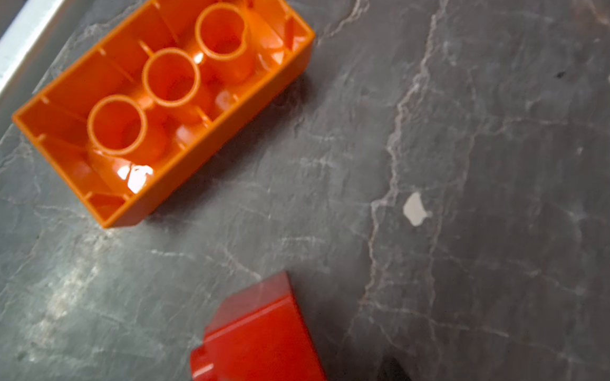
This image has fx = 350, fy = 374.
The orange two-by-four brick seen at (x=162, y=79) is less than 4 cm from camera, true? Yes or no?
No
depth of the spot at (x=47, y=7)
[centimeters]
Approx. 10.1 cm
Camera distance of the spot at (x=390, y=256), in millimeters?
Approx. 106 mm
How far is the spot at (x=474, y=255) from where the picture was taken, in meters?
Approx. 0.108 m
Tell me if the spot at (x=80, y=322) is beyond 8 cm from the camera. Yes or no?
Yes
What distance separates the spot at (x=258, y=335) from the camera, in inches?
Approx. 2.8 in
